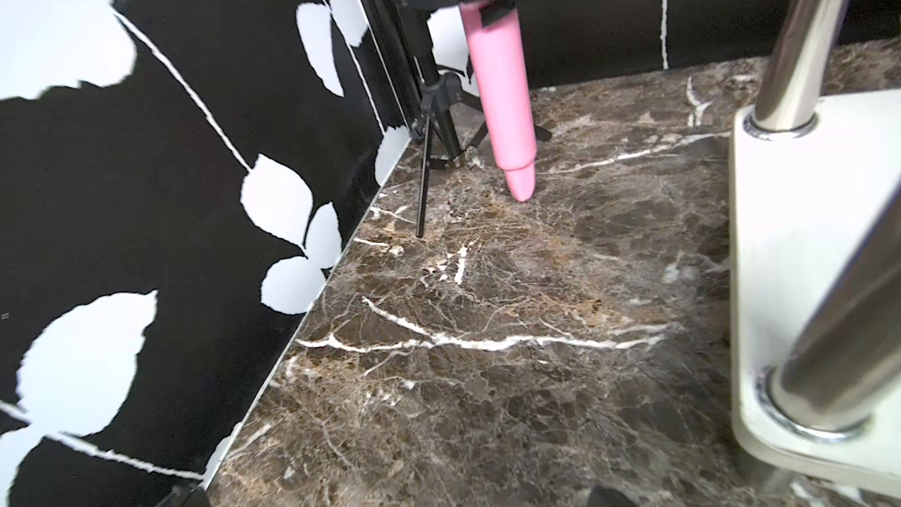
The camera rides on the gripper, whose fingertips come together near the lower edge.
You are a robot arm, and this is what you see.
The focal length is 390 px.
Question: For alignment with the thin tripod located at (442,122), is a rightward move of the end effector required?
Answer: yes

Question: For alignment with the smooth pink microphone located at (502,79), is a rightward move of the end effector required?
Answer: yes

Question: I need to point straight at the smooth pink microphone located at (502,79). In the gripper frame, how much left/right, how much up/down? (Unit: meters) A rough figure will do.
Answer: 0.07 meters right, 0.08 meters up

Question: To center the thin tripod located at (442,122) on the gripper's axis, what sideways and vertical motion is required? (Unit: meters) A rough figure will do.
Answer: 0.05 meters right, 0.05 meters up

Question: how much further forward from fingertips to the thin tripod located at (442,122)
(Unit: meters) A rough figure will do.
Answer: 0.34 meters

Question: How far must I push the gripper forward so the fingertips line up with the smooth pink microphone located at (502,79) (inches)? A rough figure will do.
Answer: 9 inches

